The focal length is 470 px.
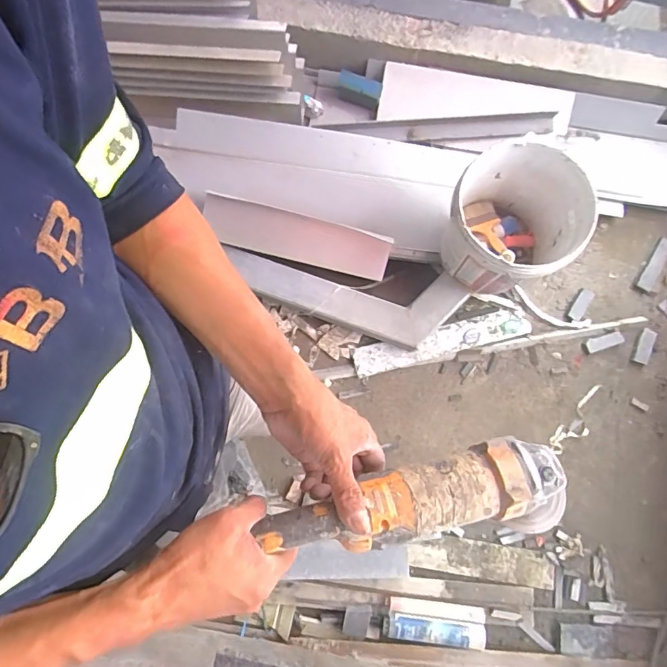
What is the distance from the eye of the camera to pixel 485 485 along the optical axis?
44.2cm

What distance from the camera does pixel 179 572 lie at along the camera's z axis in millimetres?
357

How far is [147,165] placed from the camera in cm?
35.6

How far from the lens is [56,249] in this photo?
0.196 m

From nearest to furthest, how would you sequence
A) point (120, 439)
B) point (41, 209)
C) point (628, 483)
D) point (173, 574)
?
1. point (41, 209)
2. point (120, 439)
3. point (173, 574)
4. point (628, 483)

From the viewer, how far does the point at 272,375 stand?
1.333ft

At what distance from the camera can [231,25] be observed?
4.490 ft

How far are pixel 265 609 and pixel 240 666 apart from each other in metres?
0.827

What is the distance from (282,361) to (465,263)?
89.0cm

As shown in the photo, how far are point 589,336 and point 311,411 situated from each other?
1362 mm

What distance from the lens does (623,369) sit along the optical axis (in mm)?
1465

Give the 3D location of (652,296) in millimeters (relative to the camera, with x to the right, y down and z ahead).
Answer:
(1026, -119, 1528)

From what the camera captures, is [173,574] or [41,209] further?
[173,574]

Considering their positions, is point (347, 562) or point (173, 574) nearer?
point (173, 574)

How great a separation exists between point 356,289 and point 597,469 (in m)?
0.881

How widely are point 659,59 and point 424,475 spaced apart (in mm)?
1760

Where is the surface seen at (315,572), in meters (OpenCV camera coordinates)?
(-0.047, 0.628, 1.246)

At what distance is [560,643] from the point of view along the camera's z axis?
125.5cm

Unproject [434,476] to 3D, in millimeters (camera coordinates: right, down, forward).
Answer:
(94, 132, 441)

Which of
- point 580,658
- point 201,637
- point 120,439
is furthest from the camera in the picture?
point 580,658

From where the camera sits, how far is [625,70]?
5.034 ft

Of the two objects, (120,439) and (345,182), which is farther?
(345,182)

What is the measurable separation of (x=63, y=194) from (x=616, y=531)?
1.655 m
